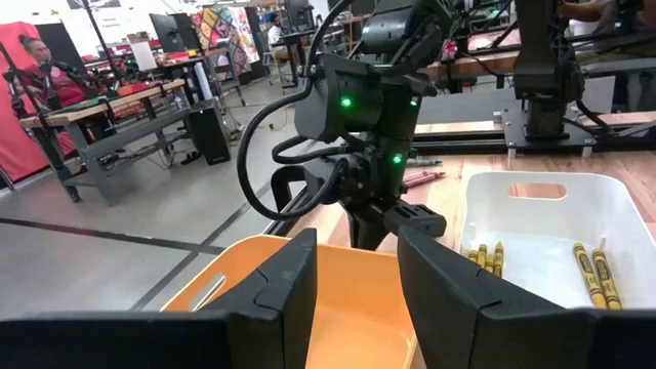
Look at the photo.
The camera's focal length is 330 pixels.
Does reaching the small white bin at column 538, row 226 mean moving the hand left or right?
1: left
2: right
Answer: 2
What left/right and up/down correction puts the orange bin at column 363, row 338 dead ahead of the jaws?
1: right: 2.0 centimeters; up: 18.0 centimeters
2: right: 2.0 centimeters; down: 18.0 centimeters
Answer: 2
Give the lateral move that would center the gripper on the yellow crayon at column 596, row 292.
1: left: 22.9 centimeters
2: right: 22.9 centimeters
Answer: 2
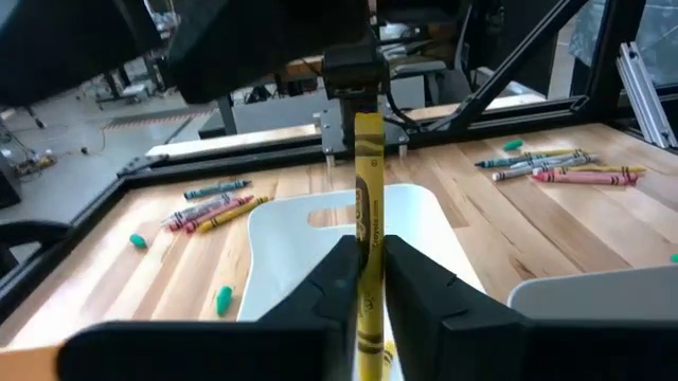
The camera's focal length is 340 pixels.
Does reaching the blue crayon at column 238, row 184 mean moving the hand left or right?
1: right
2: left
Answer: 2
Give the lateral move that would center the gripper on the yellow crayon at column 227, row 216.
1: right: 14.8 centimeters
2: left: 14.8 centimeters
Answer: 2
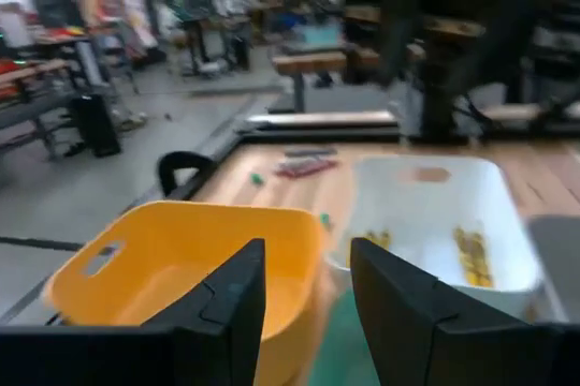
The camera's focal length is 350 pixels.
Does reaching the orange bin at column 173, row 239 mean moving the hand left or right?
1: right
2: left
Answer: 2
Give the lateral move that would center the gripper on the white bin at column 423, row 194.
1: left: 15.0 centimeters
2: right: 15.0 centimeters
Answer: 2
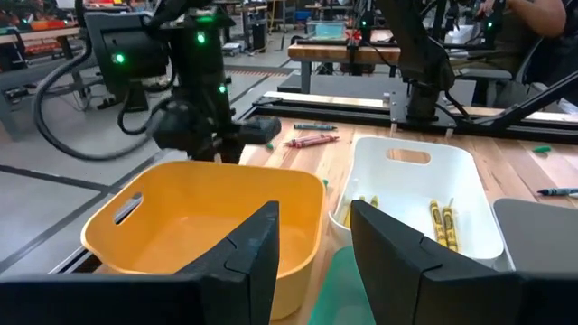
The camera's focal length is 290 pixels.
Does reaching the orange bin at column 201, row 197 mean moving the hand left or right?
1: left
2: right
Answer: 1
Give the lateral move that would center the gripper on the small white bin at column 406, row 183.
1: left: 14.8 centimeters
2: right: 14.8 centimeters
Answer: 2
